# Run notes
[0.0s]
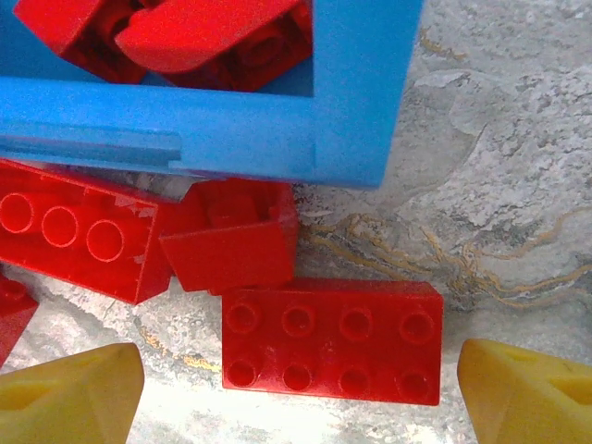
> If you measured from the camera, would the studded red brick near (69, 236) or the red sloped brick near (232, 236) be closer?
the red sloped brick
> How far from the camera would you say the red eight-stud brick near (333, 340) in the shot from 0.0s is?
10.2cm
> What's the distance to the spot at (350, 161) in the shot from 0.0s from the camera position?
6.1cm
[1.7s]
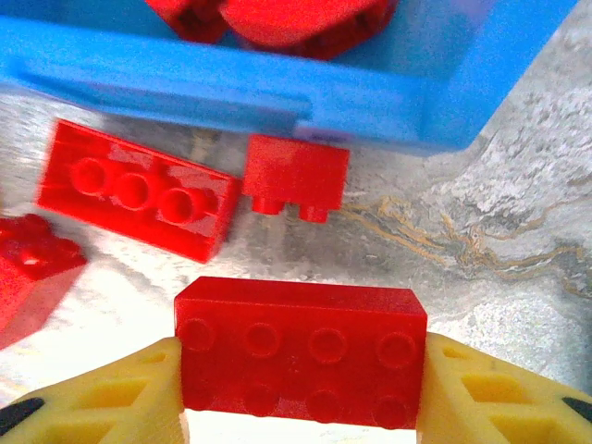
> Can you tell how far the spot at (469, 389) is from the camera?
7.0cm
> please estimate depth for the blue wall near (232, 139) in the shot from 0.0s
6.7cm
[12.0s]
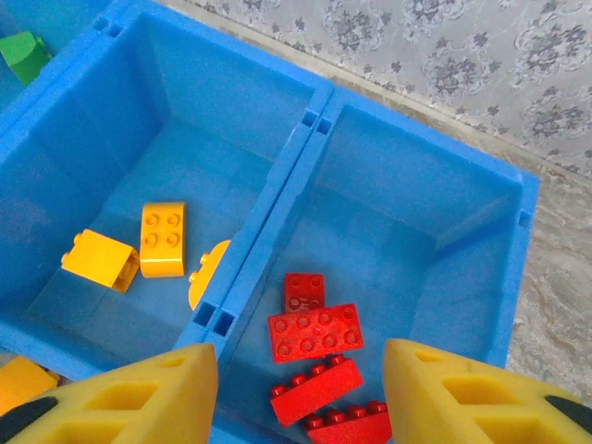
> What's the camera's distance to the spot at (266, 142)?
31.9cm
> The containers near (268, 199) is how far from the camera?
20.8cm
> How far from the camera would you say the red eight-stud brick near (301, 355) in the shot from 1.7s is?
8.3cm
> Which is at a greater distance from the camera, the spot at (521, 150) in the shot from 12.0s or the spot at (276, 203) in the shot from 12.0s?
the spot at (521, 150) in the shot from 12.0s
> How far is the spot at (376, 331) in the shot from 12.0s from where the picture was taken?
29.8cm
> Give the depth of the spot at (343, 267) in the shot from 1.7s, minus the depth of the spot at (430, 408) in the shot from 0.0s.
2.7cm
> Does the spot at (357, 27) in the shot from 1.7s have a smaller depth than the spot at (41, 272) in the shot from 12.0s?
yes
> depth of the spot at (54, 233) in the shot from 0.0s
11.3cm
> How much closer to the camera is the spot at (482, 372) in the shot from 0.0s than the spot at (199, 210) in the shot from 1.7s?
4.3cm
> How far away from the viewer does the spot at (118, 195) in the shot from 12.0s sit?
30.7cm
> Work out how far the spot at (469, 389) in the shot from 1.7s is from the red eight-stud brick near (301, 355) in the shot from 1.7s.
3.5cm
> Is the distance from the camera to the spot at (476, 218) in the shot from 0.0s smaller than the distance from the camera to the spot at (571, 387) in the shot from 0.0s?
no
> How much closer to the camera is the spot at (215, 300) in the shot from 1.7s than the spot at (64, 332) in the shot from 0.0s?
5.3cm
